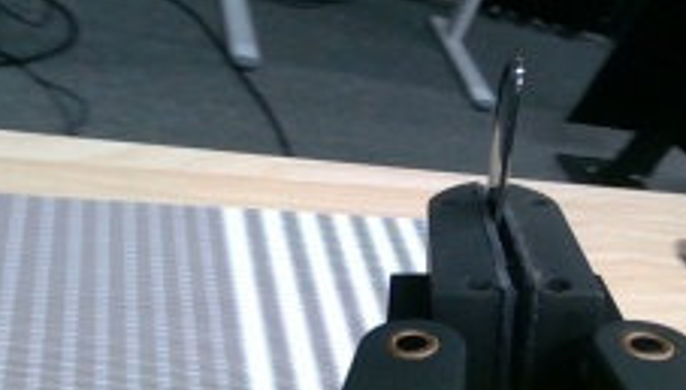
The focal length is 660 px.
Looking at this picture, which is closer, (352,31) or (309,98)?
(309,98)

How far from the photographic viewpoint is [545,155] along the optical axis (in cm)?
190.8

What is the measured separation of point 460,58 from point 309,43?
0.518 m

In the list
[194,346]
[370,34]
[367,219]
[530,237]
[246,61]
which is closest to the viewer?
[530,237]

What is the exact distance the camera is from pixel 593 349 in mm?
68

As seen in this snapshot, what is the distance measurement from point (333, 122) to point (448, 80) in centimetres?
54.7

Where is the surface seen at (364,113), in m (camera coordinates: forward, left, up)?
(1.766, -0.062, 0.218)

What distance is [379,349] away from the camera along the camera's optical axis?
69 millimetres

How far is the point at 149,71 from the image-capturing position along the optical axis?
5.228ft

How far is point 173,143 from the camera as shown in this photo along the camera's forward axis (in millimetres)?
1442

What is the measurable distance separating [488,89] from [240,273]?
1.793 m

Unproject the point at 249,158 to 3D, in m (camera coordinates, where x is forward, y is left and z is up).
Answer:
(0.436, 0.059, 0.023)

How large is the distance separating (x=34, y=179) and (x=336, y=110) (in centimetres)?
138.5

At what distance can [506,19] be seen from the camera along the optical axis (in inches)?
102.68

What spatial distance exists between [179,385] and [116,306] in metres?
0.051

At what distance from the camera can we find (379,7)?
228.6cm

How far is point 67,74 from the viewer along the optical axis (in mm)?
1493

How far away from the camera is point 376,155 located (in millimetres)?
1637

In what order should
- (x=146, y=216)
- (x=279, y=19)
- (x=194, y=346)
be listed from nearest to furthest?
(x=194, y=346), (x=146, y=216), (x=279, y=19)

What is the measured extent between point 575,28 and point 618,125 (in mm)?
1138

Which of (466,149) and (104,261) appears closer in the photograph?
(104,261)

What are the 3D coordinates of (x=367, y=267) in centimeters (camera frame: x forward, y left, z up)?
(39.7, -1.6, -4.4)

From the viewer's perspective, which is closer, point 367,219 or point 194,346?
point 194,346
